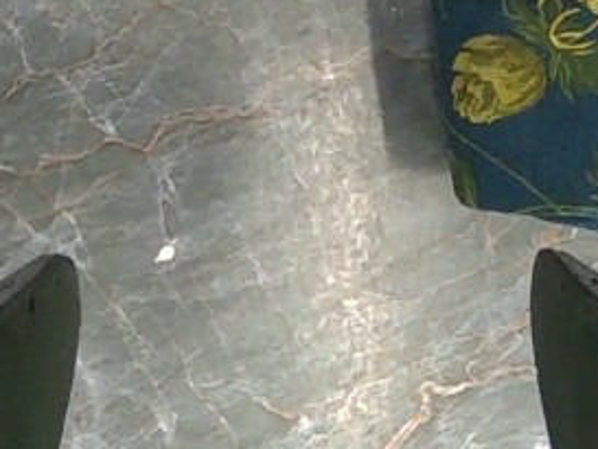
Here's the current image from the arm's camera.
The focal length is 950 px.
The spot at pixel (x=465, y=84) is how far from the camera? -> about 20.5 centimetres
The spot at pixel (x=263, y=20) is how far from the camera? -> about 22.1 centimetres
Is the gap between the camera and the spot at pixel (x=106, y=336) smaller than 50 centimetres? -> yep
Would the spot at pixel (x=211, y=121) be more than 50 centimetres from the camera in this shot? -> nope
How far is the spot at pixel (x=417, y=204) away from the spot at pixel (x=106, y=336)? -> about 8.3 centimetres
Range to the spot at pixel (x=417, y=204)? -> about 24.2 centimetres
